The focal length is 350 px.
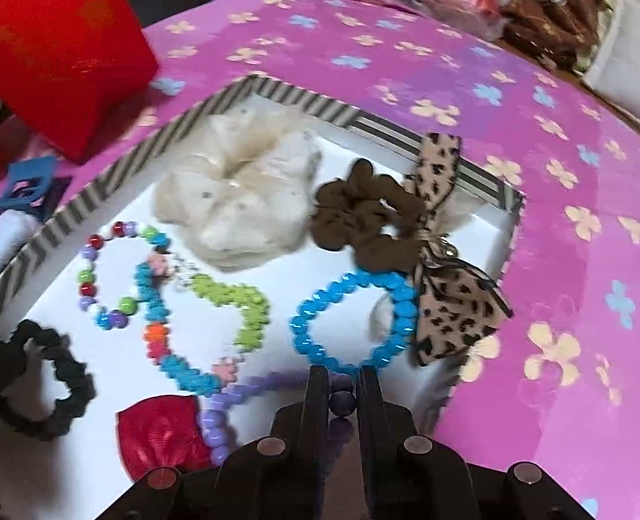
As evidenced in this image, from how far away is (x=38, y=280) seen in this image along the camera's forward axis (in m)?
0.171

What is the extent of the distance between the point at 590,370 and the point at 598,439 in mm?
46

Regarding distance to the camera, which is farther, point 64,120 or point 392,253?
point 64,120

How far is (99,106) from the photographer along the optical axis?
23.3cm

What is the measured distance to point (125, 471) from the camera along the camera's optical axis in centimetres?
12.9

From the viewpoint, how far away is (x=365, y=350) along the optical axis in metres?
0.171

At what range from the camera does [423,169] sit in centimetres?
20.2

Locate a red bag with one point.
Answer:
[26,23]

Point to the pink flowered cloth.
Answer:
(589, 166)

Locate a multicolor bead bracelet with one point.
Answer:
(88,276)

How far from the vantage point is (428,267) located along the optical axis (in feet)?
0.580

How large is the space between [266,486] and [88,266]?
0.182 meters

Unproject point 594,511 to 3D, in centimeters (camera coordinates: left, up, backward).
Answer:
(-15.8, -14.2, -11.7)

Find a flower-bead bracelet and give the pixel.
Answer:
(222, 304)

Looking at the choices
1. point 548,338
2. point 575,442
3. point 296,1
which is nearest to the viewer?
point 575,442

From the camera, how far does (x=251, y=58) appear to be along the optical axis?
35.3cm

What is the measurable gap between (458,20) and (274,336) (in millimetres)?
681

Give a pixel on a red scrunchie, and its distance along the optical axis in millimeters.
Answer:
(158, 434), 131 millimeters

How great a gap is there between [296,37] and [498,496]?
473 millimetres

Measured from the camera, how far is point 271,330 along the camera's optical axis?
175mm

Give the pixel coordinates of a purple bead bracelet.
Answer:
[216,423]

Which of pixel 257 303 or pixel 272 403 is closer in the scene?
pixel 272 403

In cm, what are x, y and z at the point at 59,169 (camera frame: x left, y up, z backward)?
(23.3, 8.5, -24.6)
